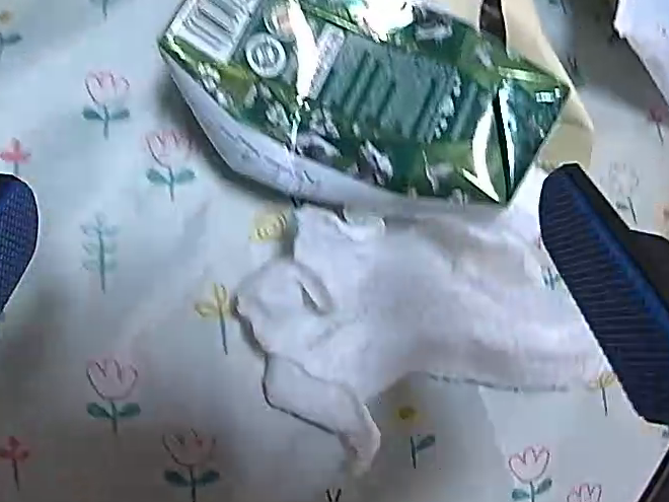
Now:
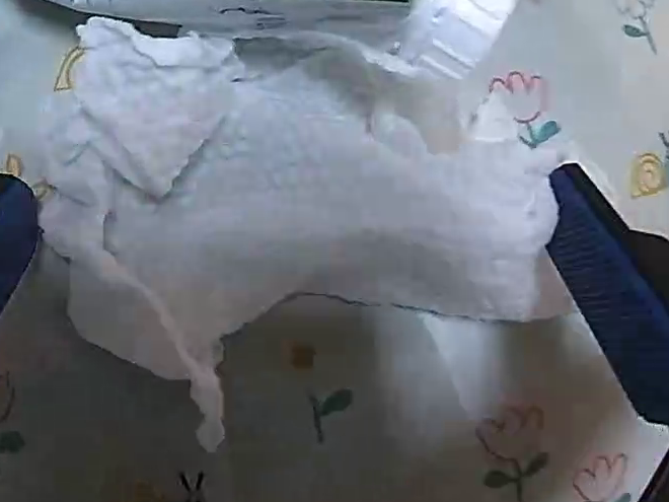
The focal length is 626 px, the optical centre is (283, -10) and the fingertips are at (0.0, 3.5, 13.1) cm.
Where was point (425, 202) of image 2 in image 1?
[492, 318]
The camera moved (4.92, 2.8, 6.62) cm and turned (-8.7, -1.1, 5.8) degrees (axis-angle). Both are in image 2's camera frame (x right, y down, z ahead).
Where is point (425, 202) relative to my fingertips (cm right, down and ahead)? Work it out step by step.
In image 1: (492, 318)
Lens distortion: too large to triangulate
Estimated depth: about 10.4 cm
Right of the camera: about 2.5 cm
Down from the camera: about 3.7 cm
From the fingertips = (right, down, depth) - fingertips = (2.5, 3.7, 10.4) - (0.0, 3.5, 13.1) = (2.5, 0.2, -2.7) cm
Between the fingers? maybe
